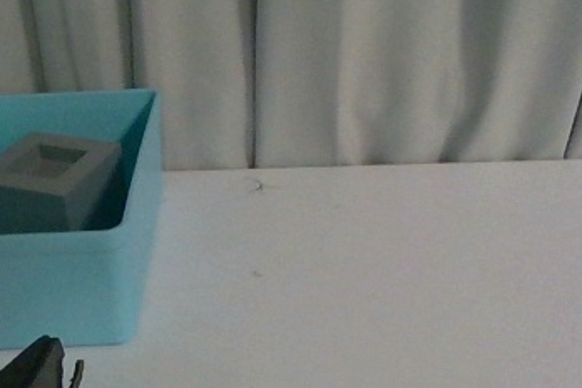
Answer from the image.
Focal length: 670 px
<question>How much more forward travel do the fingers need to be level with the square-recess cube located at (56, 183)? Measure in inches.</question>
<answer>About 14.2 inches.</answer>
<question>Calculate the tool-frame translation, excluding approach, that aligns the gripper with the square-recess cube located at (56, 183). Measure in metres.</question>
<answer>Left: 0.157 metres / down: 0.175 metres.</answer>
